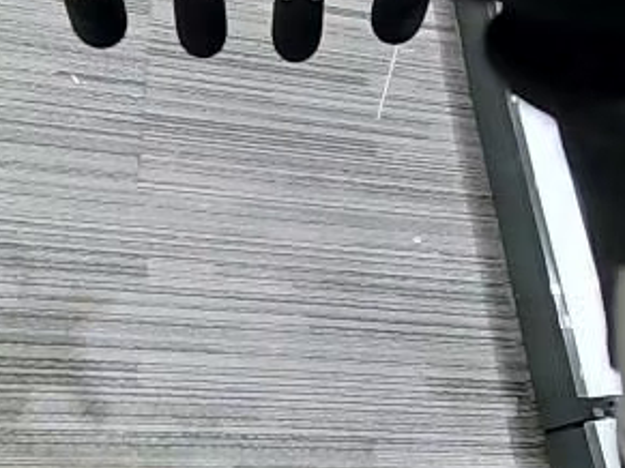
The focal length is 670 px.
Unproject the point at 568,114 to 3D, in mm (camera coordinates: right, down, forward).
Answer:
(24, -11, 64)

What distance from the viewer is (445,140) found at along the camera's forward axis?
928mm

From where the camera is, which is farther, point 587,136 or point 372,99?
point 372,99

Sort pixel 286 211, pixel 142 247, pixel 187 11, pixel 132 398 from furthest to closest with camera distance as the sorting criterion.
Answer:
1. pixel 286 211
2. pixel 142 247
3. pixel 132 398
4. pixel 187 11

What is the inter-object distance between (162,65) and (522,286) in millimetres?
518

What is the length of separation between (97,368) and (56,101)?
320 millimetres

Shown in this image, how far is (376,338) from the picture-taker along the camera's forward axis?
2.477 ft

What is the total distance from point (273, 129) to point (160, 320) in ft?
0.95

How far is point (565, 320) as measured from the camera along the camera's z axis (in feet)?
2.24

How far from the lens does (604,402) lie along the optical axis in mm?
629

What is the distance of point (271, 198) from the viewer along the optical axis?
0.80 metres

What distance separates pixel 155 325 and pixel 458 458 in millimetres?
345

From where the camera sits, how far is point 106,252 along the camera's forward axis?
701 mm

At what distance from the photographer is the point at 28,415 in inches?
24.14

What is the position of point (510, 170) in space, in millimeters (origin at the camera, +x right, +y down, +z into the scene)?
(241, -78, 829)

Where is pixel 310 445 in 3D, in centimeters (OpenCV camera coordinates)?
(-0.3, 20.9, 68.1)

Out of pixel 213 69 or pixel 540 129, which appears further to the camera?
pixel 213 69

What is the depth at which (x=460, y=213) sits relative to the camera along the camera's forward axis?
2.874ft

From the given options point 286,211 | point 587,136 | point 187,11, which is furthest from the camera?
point 286,211

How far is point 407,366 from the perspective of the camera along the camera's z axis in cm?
75.2

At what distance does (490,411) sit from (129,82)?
0.57m

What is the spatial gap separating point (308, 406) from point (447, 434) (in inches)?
6.14

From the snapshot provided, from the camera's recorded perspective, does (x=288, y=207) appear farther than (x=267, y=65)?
No
